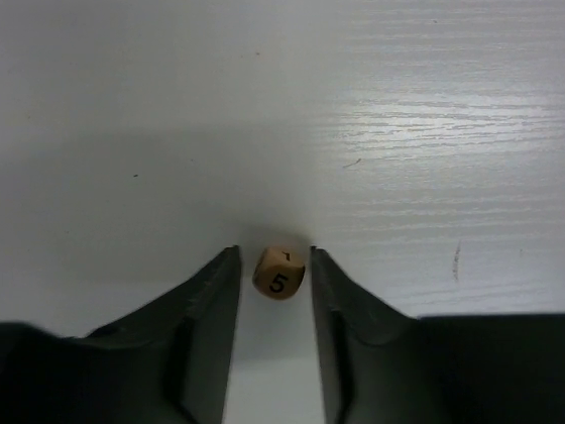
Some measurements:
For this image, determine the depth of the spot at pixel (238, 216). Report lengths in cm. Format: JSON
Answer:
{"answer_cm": 15.0}
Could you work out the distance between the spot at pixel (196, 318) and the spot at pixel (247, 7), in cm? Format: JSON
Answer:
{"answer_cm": 10.2}
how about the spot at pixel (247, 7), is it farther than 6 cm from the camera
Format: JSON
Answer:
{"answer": true}
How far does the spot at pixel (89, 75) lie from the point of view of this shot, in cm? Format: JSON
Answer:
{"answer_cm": 13.5}
